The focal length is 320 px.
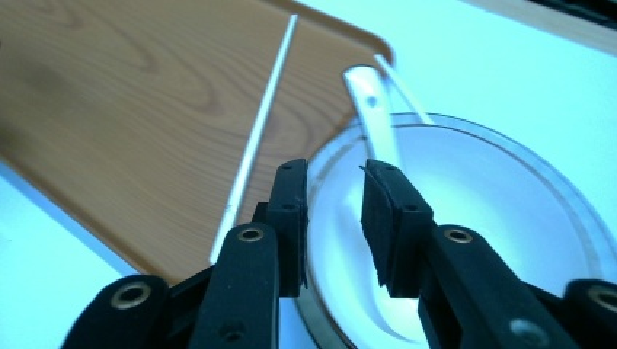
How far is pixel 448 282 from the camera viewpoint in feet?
0.20

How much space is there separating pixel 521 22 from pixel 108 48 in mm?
416

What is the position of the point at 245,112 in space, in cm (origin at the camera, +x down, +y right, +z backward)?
(-4.8, -4.9, -24.6)

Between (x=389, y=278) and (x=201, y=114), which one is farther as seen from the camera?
(x=201, y=114)

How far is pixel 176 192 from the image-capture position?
0.21 m

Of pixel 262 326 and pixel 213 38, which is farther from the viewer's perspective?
pixel 213 38

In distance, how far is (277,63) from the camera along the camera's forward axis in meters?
0.28

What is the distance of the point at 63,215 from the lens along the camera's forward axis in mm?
199

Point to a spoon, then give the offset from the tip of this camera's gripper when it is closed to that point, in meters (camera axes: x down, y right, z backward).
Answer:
(370, 109), offset (-0.036, 0.020, -0.034)

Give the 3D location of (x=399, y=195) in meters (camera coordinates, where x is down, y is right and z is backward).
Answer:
(0.005, 0.023, -0.080)

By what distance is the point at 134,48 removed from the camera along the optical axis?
0.915 ft

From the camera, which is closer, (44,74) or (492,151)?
(492,151)

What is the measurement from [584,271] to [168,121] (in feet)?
0.84

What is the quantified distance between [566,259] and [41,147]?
313 millimetres

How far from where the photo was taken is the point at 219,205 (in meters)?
0.20

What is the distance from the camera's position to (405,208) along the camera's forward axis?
0.07 meters

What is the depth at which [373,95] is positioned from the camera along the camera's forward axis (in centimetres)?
14.7

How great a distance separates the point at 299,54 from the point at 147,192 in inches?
6.77
